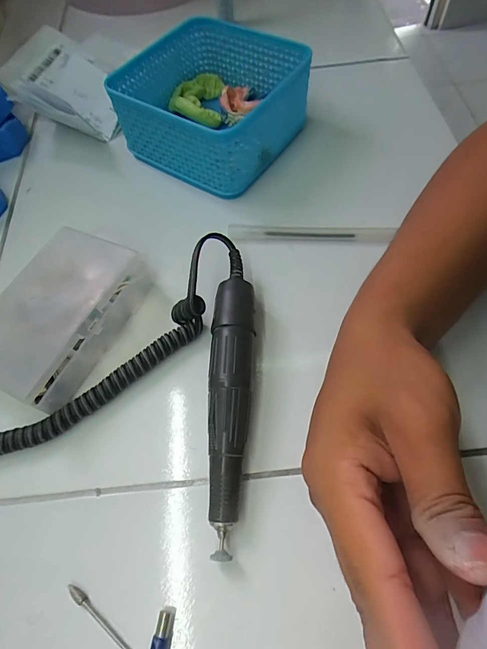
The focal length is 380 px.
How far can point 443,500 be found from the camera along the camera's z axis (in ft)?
0.460

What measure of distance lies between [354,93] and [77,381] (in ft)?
1.465

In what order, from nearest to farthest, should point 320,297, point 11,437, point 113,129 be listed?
point 11,437
point 320,297
point 113,129

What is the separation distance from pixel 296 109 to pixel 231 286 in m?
0.191

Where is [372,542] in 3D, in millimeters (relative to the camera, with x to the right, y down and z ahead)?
(42, 72, 125)

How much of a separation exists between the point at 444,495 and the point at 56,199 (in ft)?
1.176

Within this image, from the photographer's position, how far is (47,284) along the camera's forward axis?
0.832 ft

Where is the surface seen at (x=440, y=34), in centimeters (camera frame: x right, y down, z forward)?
(79.9, -117.8, 155.5)

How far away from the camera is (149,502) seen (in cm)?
22.3

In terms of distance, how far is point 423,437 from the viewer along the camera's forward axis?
14.8 cm

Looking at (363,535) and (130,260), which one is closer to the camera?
(363,535)

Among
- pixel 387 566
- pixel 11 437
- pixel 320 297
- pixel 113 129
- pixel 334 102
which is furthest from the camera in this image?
pixel 334 102

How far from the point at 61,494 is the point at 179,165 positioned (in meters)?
0.257

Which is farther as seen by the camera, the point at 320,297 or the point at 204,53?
the point at 204,53

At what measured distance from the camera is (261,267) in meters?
0.287

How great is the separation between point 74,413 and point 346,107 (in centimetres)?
47.3

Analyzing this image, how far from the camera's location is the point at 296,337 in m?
0.262

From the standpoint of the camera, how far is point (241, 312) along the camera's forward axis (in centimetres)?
24.2

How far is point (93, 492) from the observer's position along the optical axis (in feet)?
0.731

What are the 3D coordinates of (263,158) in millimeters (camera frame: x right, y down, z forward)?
(17, -140, 324)

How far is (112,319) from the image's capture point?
262 millimetres

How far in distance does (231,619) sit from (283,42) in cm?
40.3

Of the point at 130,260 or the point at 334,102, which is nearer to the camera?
the point at 130,260
